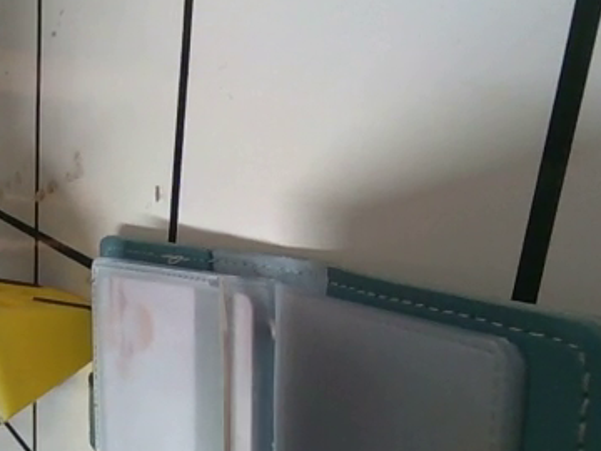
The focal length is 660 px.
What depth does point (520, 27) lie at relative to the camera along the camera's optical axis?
0.10 metres

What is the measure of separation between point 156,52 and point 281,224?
68 millimetres

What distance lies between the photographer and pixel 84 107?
21.4 cm

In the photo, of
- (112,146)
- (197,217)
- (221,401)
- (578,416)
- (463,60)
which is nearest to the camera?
(578,416)

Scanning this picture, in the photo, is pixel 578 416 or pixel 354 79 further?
pixel 354 79

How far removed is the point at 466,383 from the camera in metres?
0.10

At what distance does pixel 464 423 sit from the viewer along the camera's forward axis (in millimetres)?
99

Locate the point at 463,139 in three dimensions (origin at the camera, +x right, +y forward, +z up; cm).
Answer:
(2.6, 11.2, 1.3)

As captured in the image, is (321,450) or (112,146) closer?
(321,450)

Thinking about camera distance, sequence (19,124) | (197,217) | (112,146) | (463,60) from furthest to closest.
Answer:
(19,124), (112,146), (197,217), (463,60)

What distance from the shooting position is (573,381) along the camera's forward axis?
0.303 feet

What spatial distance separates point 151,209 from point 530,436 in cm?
12.1

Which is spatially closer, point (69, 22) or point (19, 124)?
point (69, 22)

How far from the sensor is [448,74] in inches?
4.48

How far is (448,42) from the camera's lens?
0.11 meters

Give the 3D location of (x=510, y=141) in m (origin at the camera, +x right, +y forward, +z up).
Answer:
(0.031, 0.106, 0.012)

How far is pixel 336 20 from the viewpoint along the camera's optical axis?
132mm

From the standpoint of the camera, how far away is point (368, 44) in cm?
12.6

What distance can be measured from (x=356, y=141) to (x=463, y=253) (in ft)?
0.10

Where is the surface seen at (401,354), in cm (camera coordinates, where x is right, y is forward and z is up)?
(1.6, 10.7, -2.1)

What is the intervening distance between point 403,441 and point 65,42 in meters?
0.18

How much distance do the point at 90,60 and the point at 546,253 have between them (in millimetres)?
160

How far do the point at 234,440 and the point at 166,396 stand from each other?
24 mm
